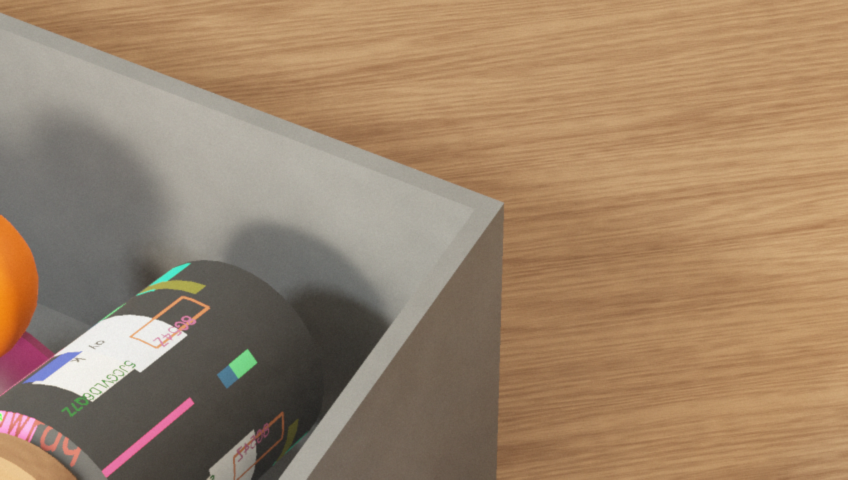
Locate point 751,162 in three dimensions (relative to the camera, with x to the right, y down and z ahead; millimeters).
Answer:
(157, -37, 928)

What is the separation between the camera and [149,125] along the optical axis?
2.412ft

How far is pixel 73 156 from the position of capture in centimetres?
77.5

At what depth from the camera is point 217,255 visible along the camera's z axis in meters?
0.771

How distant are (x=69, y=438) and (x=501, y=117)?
0.395 m

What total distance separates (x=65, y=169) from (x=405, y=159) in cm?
20.1

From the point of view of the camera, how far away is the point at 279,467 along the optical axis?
804 millimetres

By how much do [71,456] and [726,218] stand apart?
0.397m

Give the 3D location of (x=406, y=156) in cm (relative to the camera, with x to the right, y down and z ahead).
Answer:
(-0.8, -4.0, 93.3)

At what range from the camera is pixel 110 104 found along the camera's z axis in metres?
0.739

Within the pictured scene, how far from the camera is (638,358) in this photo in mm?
846

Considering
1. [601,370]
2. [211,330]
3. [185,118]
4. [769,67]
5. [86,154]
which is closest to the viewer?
[211,330]

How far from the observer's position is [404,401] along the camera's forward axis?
653 millimetres

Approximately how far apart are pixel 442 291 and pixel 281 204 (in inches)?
4.07

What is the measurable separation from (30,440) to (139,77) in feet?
0.552

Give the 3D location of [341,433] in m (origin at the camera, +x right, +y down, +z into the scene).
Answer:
(-0.026, 0.061, 0.609)

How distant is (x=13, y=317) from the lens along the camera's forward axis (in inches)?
26.81

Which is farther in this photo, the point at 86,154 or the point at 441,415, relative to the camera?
the point at 86,154

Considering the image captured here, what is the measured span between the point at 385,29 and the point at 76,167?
261mm

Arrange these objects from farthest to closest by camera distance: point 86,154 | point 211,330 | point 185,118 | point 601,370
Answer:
1. point 601,370
2. point 86,154
3. point 185,118
4. point 211,330

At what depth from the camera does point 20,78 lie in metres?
0.757

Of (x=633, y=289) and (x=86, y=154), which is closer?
(x=86, y=154)

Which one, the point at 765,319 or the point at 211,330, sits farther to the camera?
the point at 765,319
